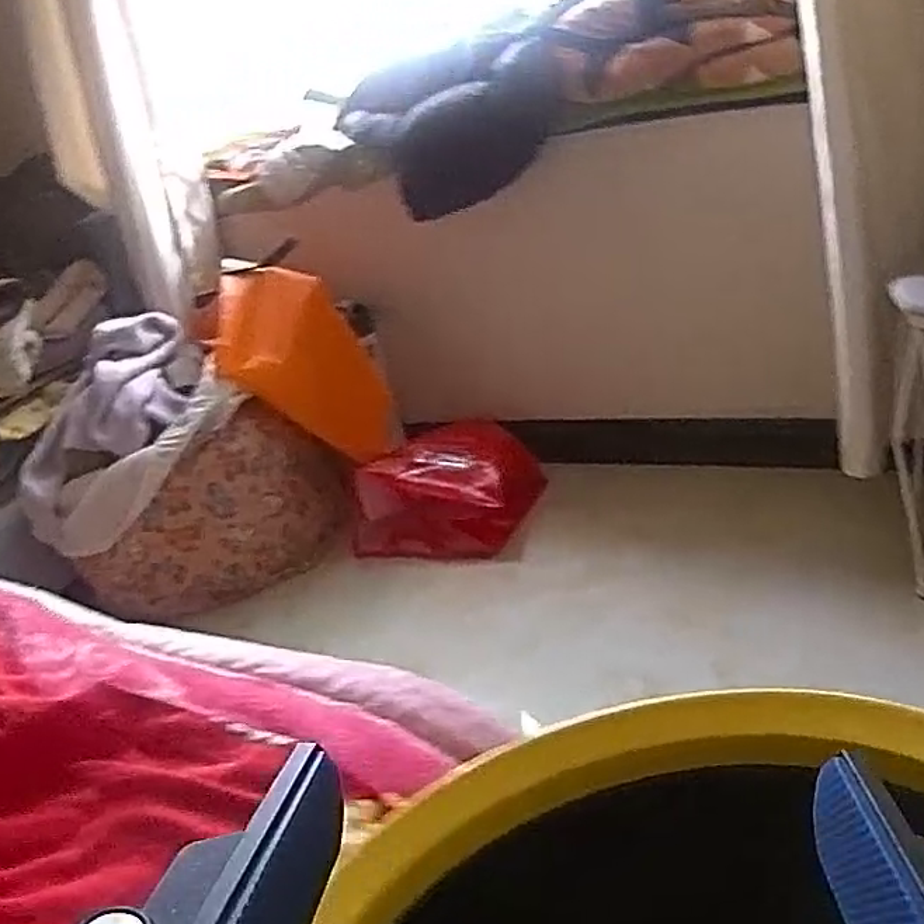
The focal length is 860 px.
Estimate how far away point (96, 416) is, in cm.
138.4
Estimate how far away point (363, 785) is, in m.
0.335
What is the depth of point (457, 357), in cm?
169.3
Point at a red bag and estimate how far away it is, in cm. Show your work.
Position in the image: (457, 490)
Endpoints: (354, 490), (542, 490)
Apparent size = 542 − 354 = 188 px
Physical size ≈ 35.6 cm
Depth = focal length × physical size ÷ apparent size = 860 × 35.6 ÷ 188 = 162.9 cm
